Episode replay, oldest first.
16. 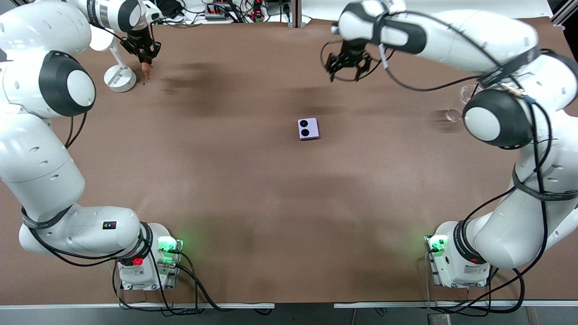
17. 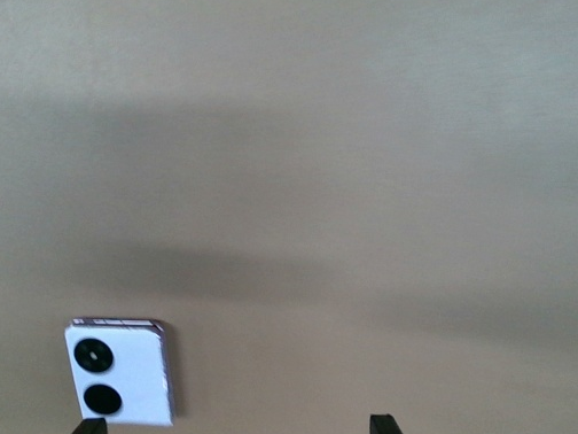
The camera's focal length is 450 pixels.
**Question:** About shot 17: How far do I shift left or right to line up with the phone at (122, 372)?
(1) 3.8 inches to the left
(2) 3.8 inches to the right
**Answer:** (1) 3.8 inches to the left

